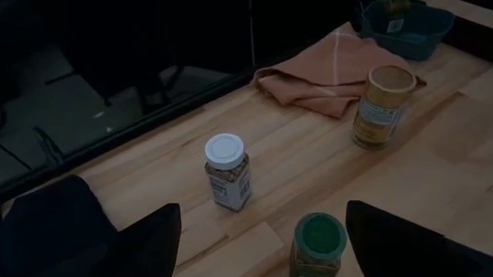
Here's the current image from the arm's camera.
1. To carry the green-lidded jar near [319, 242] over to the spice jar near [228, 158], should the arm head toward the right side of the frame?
no
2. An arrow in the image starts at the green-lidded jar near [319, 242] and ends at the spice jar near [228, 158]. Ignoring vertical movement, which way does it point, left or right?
left
